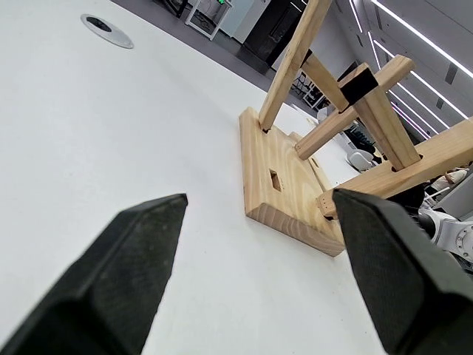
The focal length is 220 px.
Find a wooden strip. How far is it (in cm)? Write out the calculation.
Position in the image: (278, 86)
Edges: (283, 58), (300, 66)
Size in the image = sqrt((300 - 283)^2 + (66 - 58)^2) = 19 px
Physical size ≈ 2.6 cm
Depth = focal length * physical size / size in the image = 220 * 2.6 / 19 = 30.1 cm
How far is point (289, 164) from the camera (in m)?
0.326
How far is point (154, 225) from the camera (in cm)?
7.2
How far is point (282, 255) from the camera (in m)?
0.225
